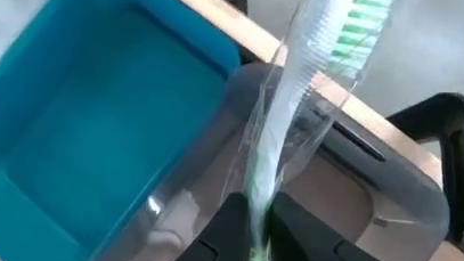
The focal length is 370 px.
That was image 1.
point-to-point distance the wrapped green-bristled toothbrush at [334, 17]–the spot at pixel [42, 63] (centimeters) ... 22.6
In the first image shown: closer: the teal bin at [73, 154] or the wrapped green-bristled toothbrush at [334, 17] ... wrapped green-bristled toothbrush
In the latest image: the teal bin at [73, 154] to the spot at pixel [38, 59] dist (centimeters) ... 7.3
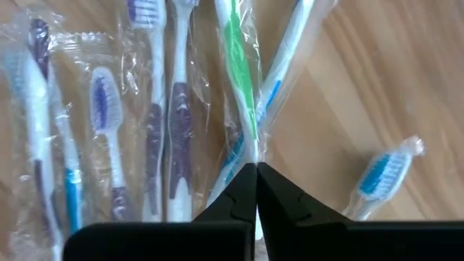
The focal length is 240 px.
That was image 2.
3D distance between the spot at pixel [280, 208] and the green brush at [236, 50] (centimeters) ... 7.8
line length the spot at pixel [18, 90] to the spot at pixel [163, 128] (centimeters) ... 7.7
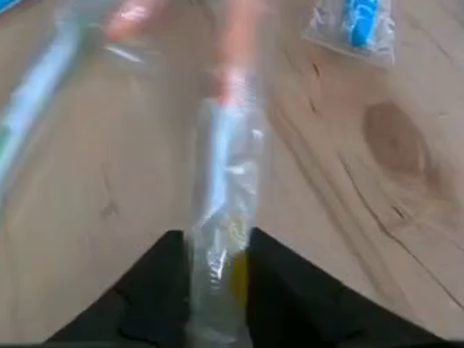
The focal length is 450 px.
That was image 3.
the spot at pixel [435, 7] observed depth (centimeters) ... 16.5
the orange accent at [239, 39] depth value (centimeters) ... 15.3
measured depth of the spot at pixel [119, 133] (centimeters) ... 13.1
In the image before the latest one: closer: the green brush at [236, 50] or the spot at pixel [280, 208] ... spot at pixel [280, 208]
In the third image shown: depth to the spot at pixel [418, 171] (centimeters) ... 12.7
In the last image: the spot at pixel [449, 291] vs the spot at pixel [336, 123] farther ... spot at pixel [336, 123]
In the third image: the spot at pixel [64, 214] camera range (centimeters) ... 11.5
